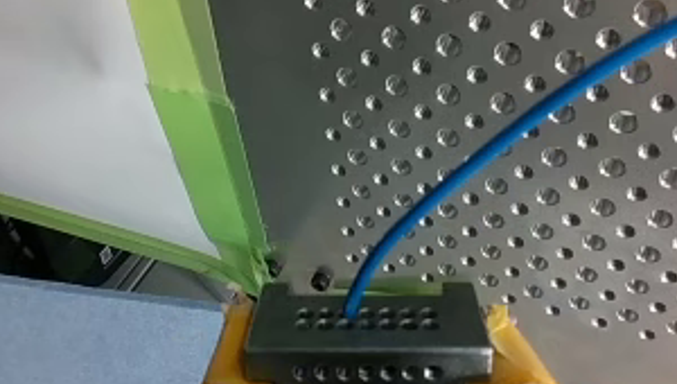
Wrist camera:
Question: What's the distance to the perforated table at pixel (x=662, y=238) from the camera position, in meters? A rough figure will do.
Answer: around 0.26 m

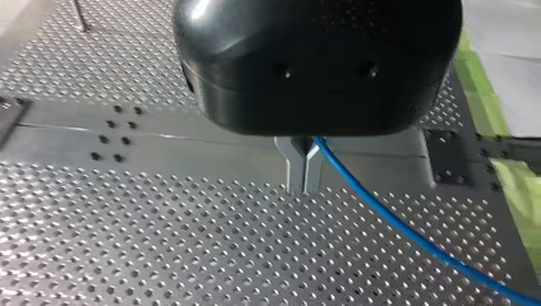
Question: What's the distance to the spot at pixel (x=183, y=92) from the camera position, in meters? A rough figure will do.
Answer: around 0.60 m

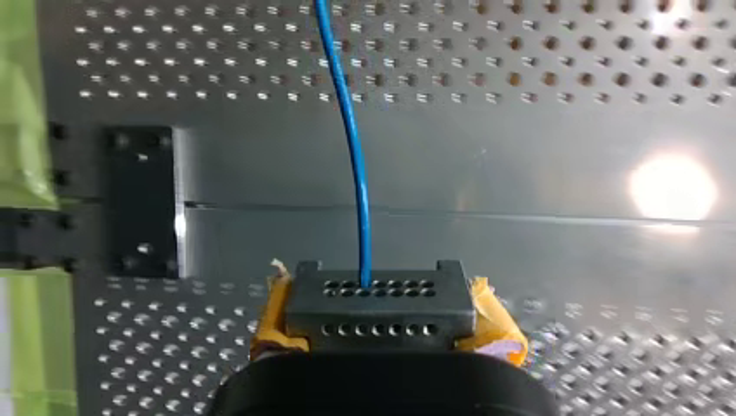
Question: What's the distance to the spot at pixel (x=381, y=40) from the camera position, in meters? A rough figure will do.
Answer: around 0.31 m

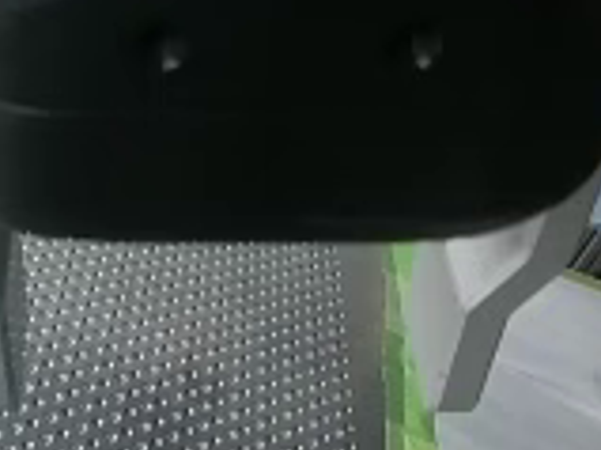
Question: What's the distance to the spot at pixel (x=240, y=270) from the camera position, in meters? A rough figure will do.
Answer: around 0.93 m

